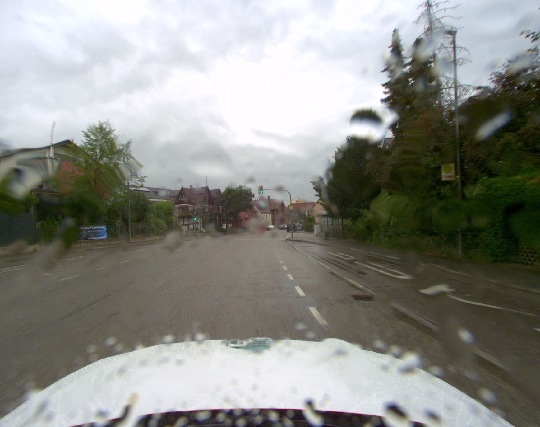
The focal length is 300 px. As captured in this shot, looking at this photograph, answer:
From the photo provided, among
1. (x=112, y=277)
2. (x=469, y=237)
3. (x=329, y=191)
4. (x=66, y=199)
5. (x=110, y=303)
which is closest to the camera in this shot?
(x=110, y=303)

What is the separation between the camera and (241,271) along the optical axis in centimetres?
1025

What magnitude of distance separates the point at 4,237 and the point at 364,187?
883 inches

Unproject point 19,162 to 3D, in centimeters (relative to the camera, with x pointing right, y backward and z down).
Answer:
(-2508, -2788, -501)

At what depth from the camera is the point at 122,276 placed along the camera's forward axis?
29.3 feet

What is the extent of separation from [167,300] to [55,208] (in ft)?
56.2

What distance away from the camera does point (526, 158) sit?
1029 centimetres

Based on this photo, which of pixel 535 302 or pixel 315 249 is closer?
pixel 535 302

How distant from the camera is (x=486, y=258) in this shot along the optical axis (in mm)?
10875

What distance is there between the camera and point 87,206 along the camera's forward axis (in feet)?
70.2

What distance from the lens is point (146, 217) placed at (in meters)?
29.2

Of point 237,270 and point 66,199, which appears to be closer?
point 237,270

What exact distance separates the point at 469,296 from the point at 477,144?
22.0 feet

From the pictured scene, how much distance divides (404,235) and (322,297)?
34.8 ft

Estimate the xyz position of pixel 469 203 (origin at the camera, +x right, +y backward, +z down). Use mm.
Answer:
(6581, -10816, -299)

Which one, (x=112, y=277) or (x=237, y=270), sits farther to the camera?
(x=237, y=270)

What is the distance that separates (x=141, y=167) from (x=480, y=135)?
24.4 m

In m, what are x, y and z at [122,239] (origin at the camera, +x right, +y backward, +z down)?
(-12.08, -23.23, 2.10)

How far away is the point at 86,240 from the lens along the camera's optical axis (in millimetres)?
19253

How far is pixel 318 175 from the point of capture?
2559 cm

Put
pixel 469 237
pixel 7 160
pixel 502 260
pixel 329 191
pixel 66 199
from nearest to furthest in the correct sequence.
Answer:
pixel 502 260, pixel 469 237, pixel 66 199, pixel 329 191, pixel 7 160

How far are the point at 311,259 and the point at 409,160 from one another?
5691 mm

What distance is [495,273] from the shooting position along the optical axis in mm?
8536
